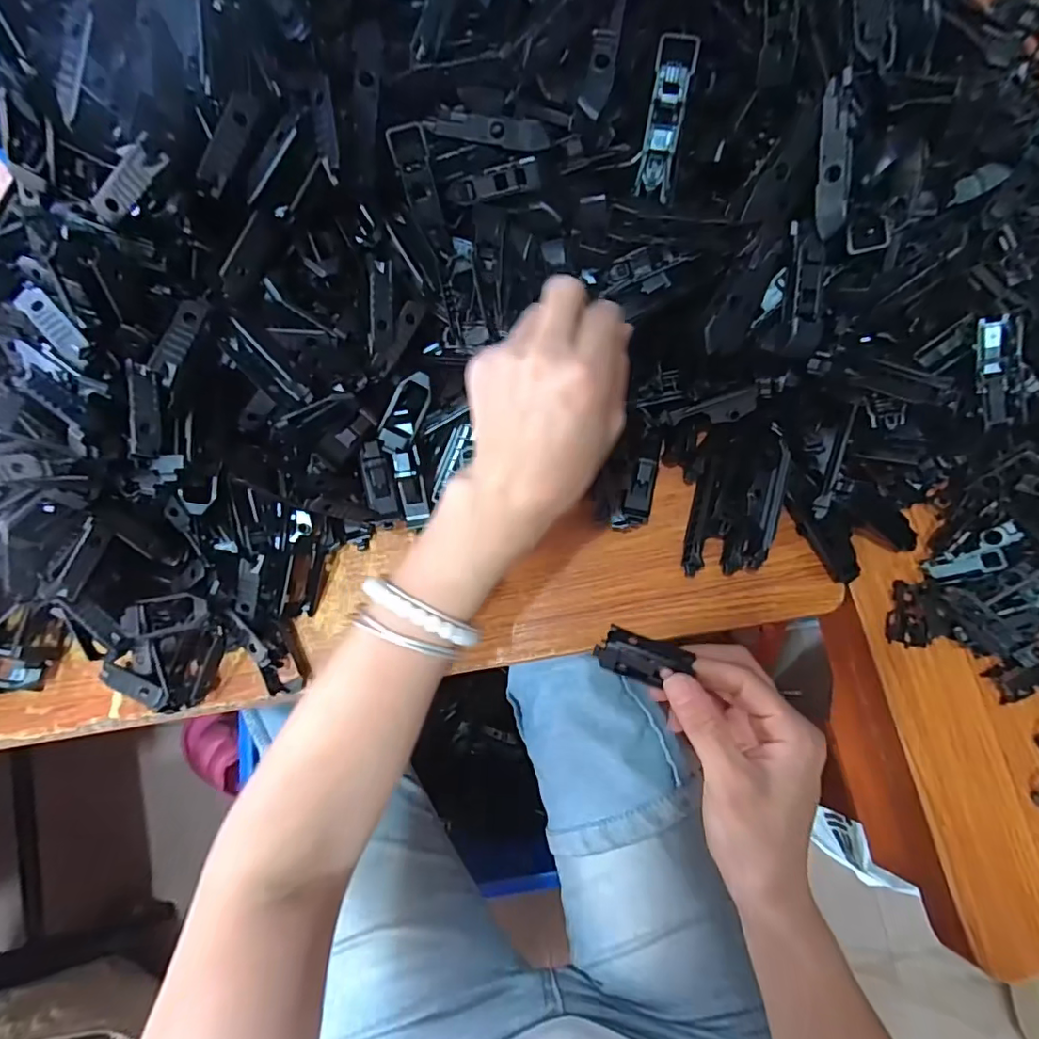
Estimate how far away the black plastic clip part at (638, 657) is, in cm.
28.3
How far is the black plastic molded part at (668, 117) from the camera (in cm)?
27.6
